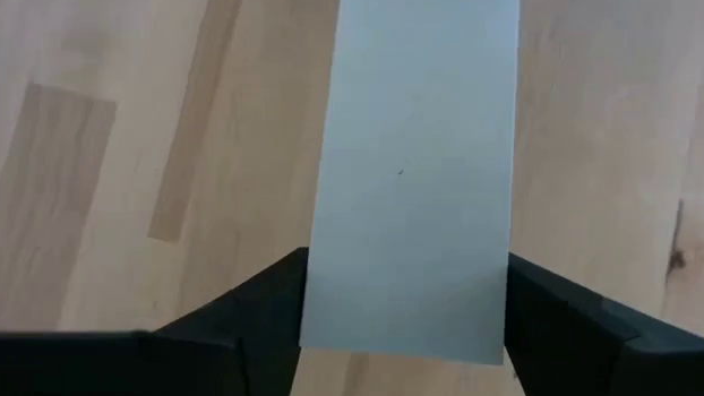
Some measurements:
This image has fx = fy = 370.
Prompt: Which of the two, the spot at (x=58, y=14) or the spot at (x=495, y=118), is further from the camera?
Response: The spot at (x=58, y=14) is the more distant one.

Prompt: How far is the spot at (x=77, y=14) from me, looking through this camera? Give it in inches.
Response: Estimated at 6.7in.

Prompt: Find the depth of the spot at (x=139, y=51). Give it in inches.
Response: Depth: 6.7in.

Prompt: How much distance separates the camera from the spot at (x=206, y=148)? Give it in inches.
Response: About 6.6in from the camera.

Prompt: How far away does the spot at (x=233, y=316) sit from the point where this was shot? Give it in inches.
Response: Estimated at 2.4in.

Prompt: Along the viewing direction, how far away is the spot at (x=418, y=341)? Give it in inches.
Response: About 3.2in.

